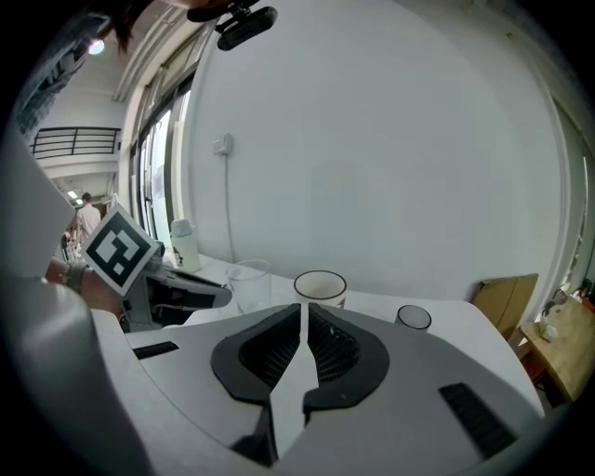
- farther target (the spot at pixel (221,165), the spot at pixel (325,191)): spot at pixel (221,165)
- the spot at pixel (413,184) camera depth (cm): 34
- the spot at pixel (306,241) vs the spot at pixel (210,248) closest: spot at pixel (306,241)
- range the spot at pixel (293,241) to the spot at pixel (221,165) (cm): 48
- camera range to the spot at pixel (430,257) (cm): 36
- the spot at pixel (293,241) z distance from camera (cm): 50
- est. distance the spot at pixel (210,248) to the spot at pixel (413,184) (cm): 92
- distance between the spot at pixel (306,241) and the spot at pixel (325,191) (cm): 18
